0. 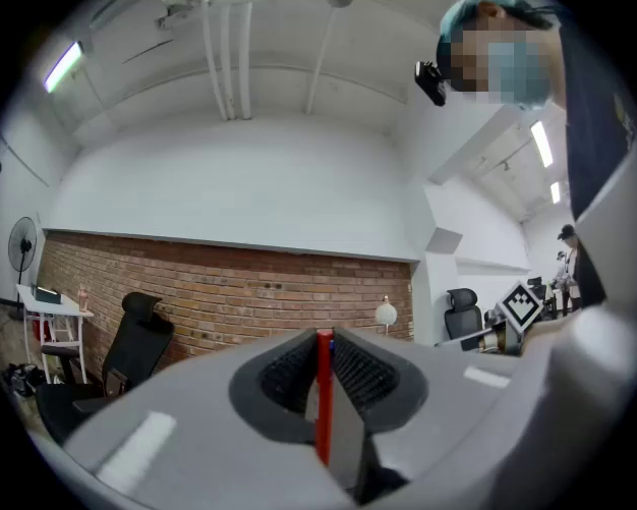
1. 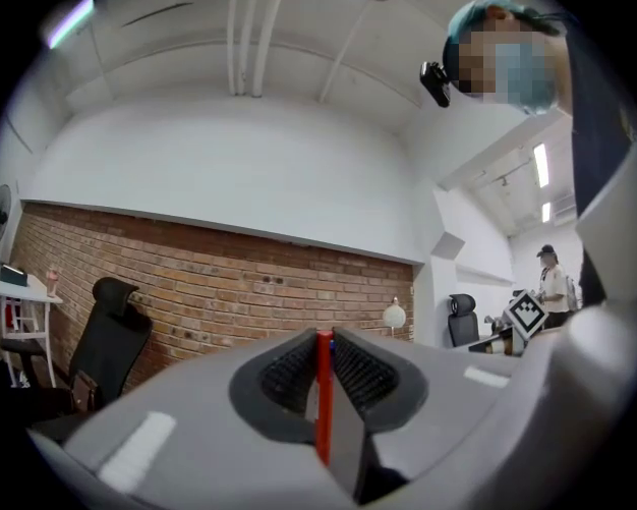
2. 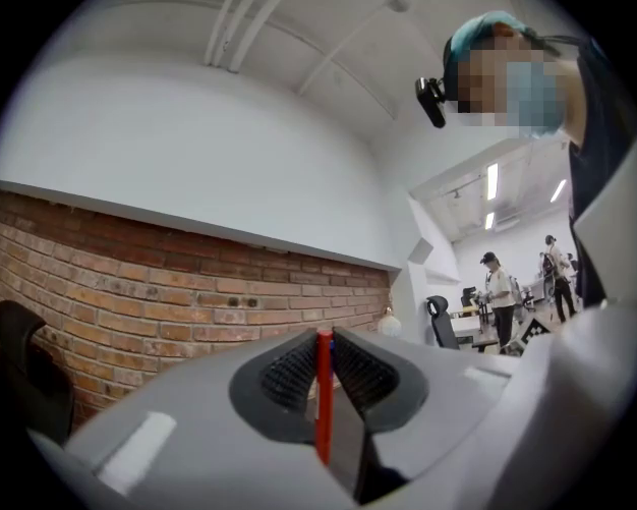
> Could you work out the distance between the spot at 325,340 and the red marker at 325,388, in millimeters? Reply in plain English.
The 3D distance between the spot at 325,340 and the red marker at 325,388 comes to 41 mm.
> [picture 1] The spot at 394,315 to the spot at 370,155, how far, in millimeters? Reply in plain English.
The spot at 394,315 and the spot at 370,155 sit about 1345 mm from each other.
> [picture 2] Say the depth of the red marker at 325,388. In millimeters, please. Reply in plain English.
From the lens, the red marker at 325,388 is about 96 mm away.
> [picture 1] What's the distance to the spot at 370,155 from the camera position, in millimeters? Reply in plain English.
Looking through the camera, the spot at 370,155 is about 1233 mm away.
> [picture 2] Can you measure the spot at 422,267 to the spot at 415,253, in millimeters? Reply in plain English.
In the real scene, the spot at 422,267 and the spot at 415,253 are separated by 286 mm, point to point.
